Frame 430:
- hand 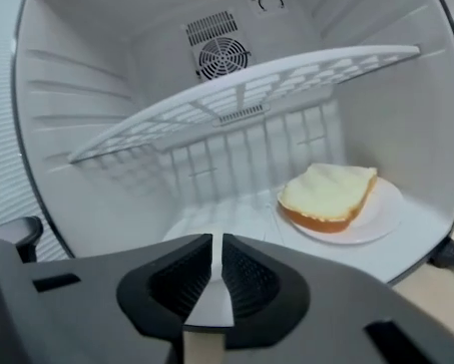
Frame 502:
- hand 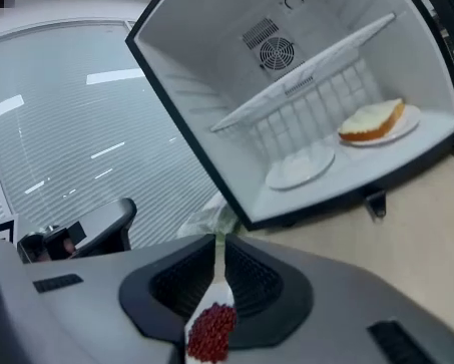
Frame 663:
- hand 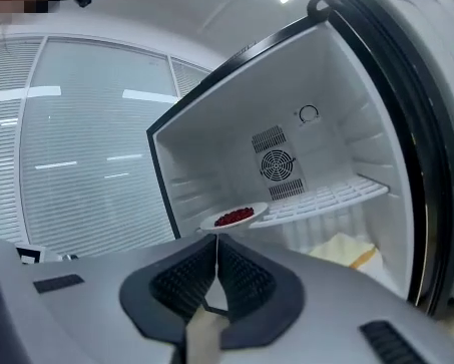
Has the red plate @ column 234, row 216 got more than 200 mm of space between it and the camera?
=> Yes.
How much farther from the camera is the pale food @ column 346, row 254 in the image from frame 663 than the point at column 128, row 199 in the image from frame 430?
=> 70 mm.
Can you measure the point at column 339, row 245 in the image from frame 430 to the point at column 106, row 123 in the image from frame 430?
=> 318 mm.
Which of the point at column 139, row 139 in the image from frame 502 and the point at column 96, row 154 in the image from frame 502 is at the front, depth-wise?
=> The point at column 96, row 154 in the image from frame 502.
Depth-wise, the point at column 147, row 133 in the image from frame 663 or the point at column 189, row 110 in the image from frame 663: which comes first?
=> The point at column 189, row 110 in the image from frame 663.
